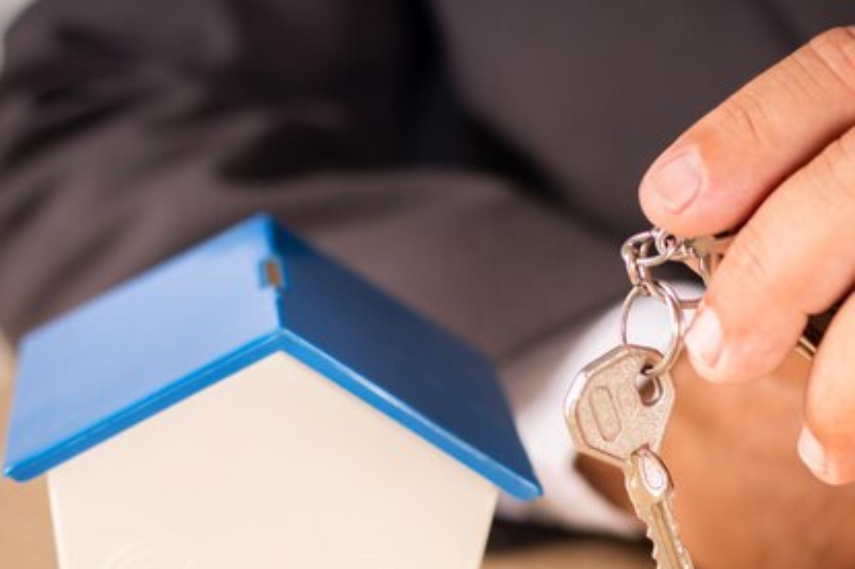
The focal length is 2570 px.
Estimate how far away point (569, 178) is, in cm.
76.9
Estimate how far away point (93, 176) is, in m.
0.738
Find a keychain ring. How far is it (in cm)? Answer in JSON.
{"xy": [672, 314], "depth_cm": 47.5}
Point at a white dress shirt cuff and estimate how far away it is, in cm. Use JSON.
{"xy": [553, 436], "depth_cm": 64.8}
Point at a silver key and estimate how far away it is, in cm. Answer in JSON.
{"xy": [633, 444], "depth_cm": 48.3}
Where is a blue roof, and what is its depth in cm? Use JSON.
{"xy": [244, 330], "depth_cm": 48.9}
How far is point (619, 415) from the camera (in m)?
0.482
